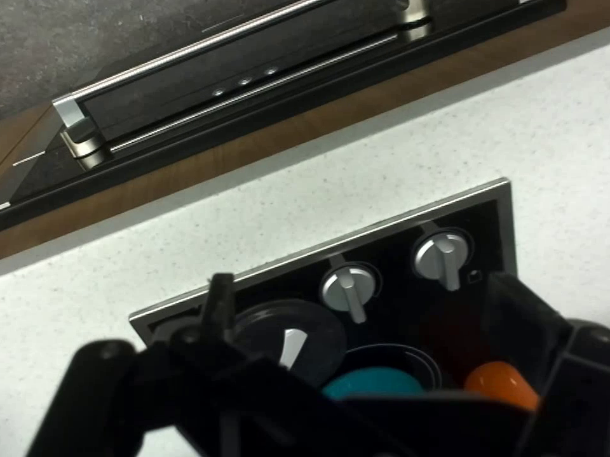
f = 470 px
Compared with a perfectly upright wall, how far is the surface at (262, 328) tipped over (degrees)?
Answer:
86 degrees
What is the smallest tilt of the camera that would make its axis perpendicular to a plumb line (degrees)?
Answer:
57 degrees
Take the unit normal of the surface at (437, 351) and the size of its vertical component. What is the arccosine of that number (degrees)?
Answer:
0 degrees
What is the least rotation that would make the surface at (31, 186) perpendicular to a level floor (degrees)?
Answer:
2 degrees
